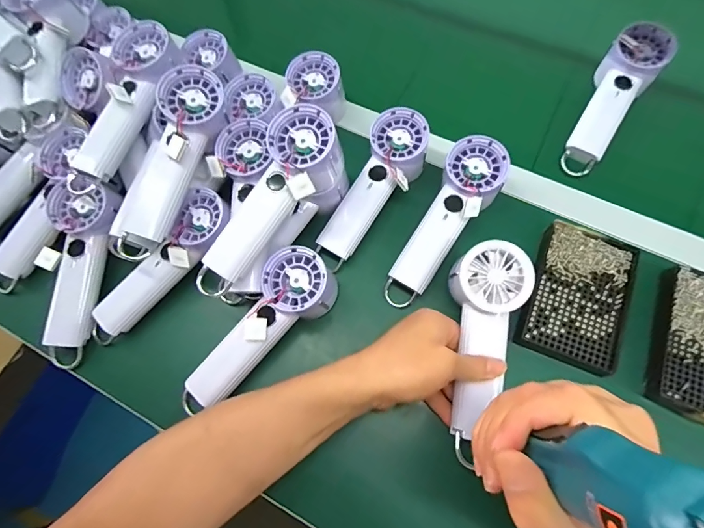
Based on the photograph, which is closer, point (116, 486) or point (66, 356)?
point (116, 486)

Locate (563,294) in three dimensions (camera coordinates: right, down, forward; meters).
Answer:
(0.217, 0.031, 0.408)

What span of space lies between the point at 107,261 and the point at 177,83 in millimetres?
205

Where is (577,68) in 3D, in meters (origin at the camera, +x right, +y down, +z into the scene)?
(0.301, -0.261, 0.533)

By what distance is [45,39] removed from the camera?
454mm

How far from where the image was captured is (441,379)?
1.035ft

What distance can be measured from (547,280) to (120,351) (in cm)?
46.2

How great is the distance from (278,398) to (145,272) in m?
0.209

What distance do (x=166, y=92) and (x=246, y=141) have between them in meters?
0.087

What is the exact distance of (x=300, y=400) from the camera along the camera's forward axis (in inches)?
12.31

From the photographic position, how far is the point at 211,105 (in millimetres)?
401

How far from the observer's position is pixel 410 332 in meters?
0.332

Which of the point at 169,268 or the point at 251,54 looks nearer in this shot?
the point at 169,268

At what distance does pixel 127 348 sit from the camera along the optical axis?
1.431 feet

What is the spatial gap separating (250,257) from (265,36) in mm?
1147

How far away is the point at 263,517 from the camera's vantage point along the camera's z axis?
1.732 ft

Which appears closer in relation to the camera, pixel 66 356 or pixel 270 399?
pixel 270 399

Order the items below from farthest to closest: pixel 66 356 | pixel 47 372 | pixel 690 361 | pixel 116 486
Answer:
pixel 47 372 > pixel 66 356 > pixel 690 361 > pixel 116 486

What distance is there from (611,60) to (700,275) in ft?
0.907

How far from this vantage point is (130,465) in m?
0.320

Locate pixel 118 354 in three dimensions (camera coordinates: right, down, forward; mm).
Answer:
(-253, 98, 433)

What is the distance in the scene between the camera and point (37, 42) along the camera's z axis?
449 millimetres

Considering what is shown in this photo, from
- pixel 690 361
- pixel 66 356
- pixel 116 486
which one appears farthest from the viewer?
pixel 66 356
